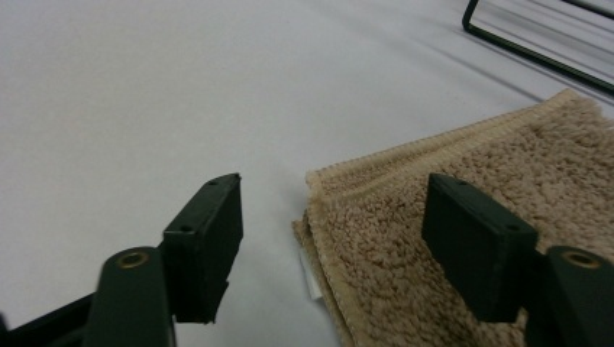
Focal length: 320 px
Question: Quick one: depth of the folded tan towel near (387, 239)? Round it.
Answer: Around 4 inches.

Question: Range to the spot at (180, 139)? Round it.
Answer: Around 6 inches.

Question: quick check: the spot at (259, 143) or the spot at (346, 318) closer to cam?
Answer: The spot at (346, 318).

Question: Between the spot at (213, 237) and the spot at (504, 182), what's closest to the camera?
Answer: The spot at (213, 237).

Question: does the spot at (314, 104) sit further than 3.5 inches away from the lens
Write 1 for yes and 0 for no.
Answer: 1

